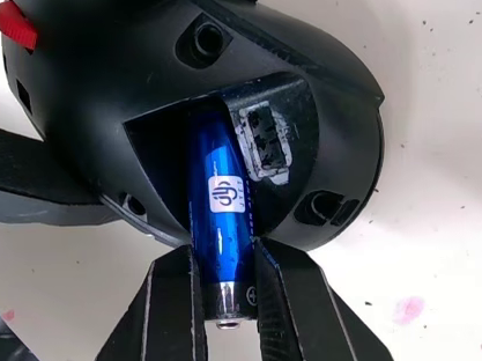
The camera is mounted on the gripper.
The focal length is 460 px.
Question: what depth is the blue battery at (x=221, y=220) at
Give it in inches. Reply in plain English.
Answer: The estimated depth of the blue battery at (x=221, y=220) from the camera is 3.8 in.

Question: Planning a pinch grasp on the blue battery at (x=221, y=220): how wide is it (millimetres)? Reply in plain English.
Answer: Edge to edge, the blue battery at (x=221, y=220) spans 13 mm.

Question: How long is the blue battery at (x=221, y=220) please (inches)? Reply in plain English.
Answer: The longest side of the blue battery at (x=221, y=220) is approximately 1.9 in.

